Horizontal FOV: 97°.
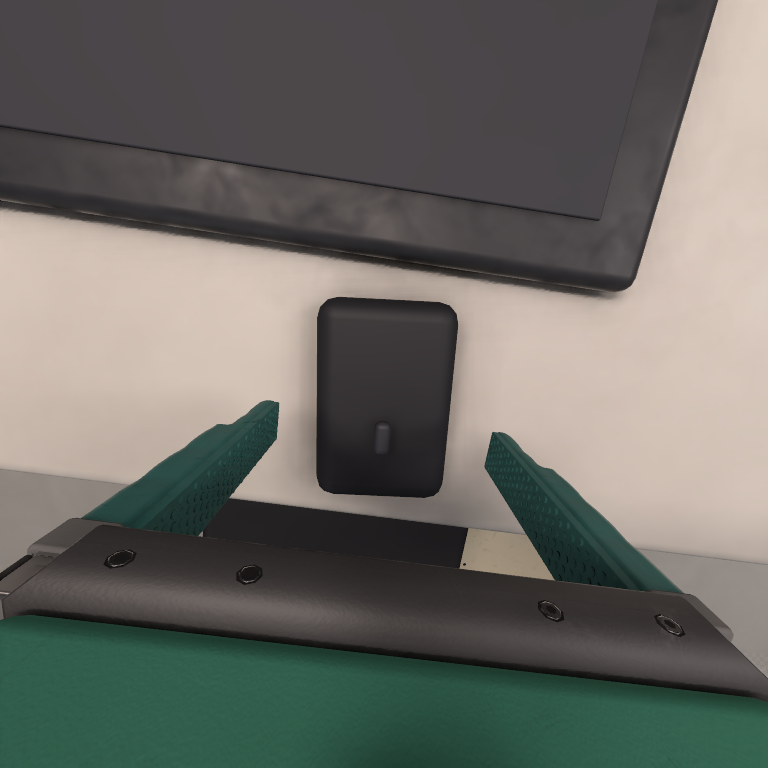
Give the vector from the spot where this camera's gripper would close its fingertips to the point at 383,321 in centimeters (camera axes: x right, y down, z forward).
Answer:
(0.0, -7.3, 1.8)

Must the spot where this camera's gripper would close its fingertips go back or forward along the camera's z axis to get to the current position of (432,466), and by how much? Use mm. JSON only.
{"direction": "forward", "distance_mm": 43}

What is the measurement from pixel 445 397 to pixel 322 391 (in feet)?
0.28

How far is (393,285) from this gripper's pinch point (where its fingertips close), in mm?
112

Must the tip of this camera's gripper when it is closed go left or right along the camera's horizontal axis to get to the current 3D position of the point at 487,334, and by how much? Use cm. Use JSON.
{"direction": "right", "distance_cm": 7.8}

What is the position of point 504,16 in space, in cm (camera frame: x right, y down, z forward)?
(6.8, -20.8, 19.1)

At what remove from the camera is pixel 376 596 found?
6.3cm

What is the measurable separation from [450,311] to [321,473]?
150 mm

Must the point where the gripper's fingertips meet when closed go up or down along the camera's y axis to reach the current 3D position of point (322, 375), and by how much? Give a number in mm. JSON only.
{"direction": "up", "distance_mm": 37}

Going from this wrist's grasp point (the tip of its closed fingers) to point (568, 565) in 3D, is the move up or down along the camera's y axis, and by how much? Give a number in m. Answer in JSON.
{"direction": "down", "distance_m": 0.032}

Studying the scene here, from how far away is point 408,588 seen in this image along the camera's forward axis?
6.6 cm

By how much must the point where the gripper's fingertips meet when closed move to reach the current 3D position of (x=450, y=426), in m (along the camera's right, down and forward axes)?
(0.054, 0.003, 0.067)

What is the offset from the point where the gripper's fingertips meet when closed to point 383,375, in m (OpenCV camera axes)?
(0.000, -0.037, 0.027)

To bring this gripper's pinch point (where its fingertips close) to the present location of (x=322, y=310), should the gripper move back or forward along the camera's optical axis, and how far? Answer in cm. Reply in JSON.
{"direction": "forward", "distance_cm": 2.2}

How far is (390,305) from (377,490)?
0.14 m

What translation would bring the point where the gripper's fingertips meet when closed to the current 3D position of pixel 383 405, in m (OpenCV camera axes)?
(0.000, -0.016, 0.032)

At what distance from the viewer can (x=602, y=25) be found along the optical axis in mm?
192

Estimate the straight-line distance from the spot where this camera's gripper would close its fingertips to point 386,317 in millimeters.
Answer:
78

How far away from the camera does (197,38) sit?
0.19m

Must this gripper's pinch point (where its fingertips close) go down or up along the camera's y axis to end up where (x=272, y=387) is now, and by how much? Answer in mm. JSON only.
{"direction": "up", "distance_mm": 28}
